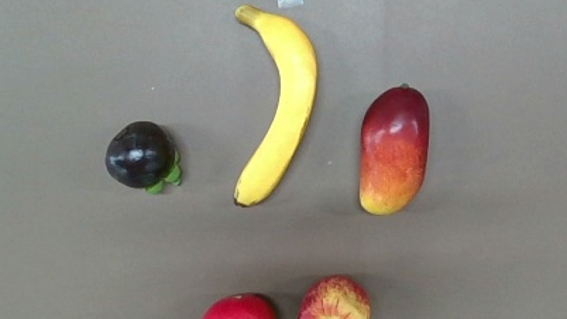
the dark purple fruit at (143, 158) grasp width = 6.2 cm
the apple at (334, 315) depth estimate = 49.8 cm
